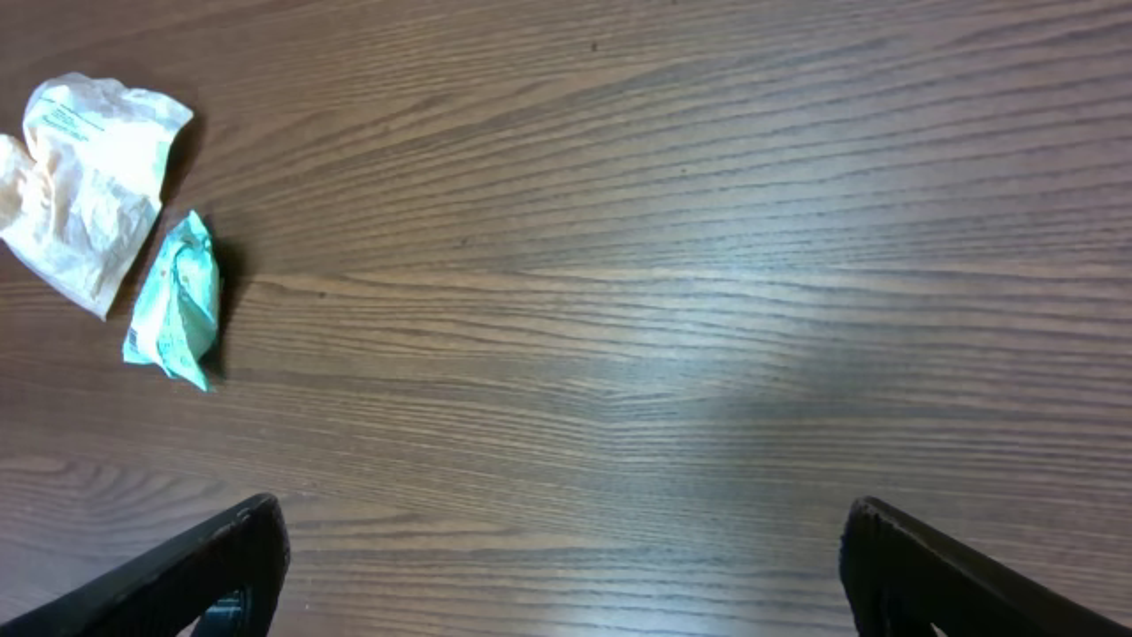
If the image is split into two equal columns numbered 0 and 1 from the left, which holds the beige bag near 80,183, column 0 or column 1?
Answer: column 0
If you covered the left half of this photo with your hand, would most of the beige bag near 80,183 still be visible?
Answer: no
